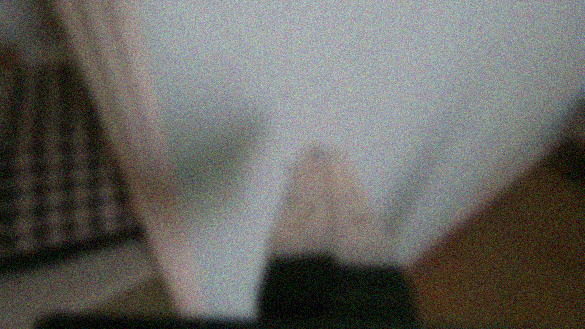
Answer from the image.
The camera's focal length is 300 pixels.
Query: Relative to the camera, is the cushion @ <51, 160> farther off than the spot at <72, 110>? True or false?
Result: False
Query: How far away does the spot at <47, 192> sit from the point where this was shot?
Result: That's 292 mm.
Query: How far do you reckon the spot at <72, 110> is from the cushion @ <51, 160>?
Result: Just about 77 mm.
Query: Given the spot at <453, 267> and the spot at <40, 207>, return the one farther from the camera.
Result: The spot at <453, 267>, I'd say.
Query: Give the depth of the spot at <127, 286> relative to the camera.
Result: Approximately 338 mm.
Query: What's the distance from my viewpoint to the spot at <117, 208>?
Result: The depth is 312 mm.
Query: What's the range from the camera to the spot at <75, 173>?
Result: Maybe 307 mm.
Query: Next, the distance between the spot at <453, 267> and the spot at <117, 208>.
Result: Estimated: 1118 mm.
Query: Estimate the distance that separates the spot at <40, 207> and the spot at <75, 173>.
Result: The distance is about 43 mm.
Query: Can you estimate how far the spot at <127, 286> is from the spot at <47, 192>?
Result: The distance is about 129 mm.
